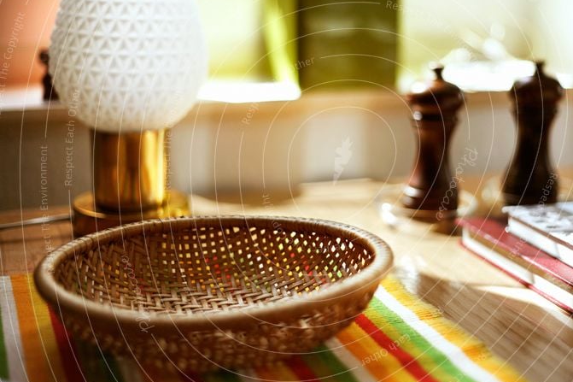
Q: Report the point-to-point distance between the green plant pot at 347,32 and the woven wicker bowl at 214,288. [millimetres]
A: Close to 484 millimeters.
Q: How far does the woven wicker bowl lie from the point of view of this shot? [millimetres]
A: The camera is 958 millimeters from the woven wicker bowl.
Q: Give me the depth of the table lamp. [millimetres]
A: The depth is 1049 millimeters.
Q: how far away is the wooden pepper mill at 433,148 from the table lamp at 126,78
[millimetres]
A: The distance is about 326 millimeters.
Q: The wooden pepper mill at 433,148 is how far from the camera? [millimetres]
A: Depth: 1170 millimeters.
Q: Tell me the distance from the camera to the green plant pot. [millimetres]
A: I'd say 1341 millimeters.
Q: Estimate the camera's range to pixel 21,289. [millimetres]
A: Estimated at 967 millimeters.
